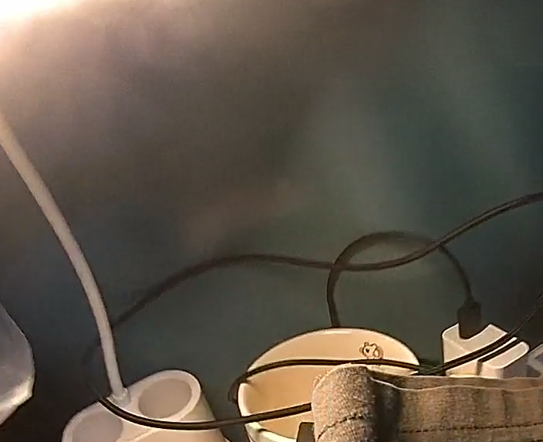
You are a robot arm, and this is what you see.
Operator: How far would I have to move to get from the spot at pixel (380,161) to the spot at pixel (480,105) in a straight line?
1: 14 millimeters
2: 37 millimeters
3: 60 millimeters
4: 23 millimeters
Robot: 3
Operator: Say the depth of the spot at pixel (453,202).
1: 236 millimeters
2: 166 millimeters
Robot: 1
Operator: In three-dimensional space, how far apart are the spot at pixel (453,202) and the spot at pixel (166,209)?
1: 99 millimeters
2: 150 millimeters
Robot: 2
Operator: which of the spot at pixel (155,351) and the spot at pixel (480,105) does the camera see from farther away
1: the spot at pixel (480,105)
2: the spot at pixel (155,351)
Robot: 2
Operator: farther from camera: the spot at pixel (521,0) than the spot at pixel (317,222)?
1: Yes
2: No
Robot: 2
